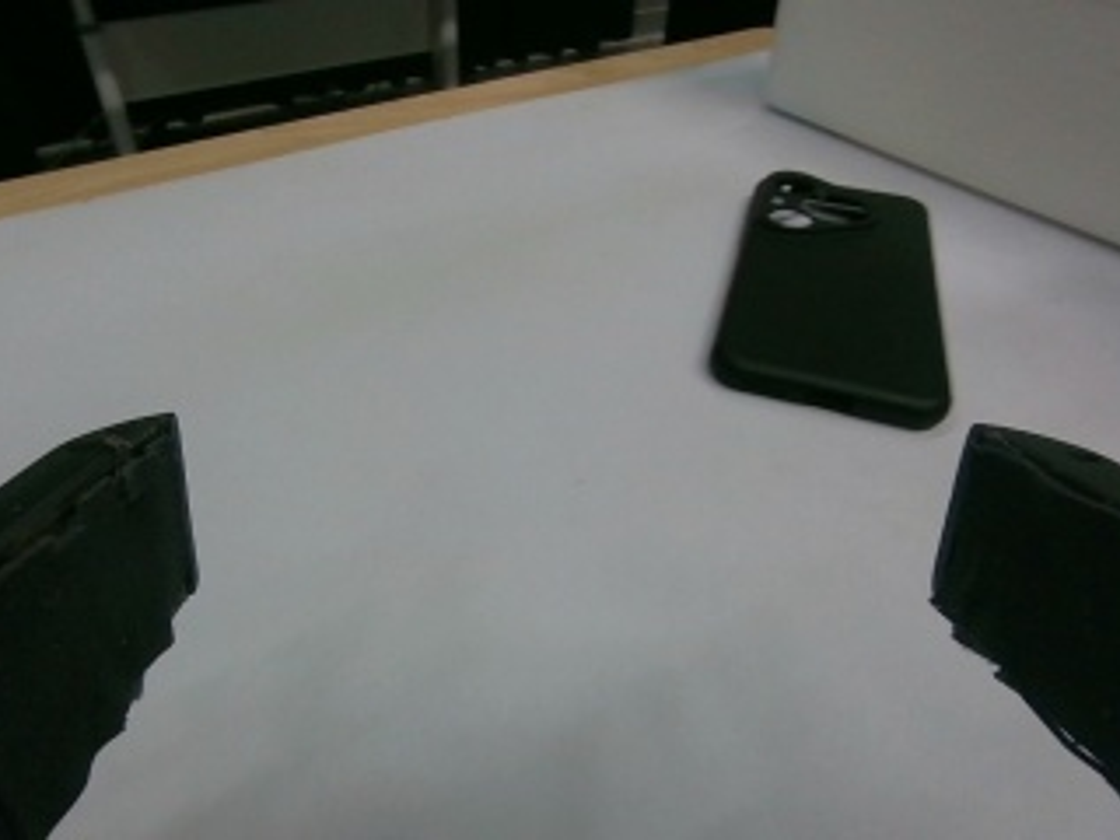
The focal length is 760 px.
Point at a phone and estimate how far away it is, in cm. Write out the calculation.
Location: (831, 344)
Endpoints: (734, 273), (938, 320)
Size in pixels = √((938 − 734)² + (320 − 273)²) = 209 px
Actual size ≈ 7.5 cm
Distance = focal length × actual size ÷ size in pixels = 760 × 7.5 ÷ 209 = 27.3 cm
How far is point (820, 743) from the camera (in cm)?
16.8
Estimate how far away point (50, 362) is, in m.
0.267
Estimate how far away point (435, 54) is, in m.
1.781
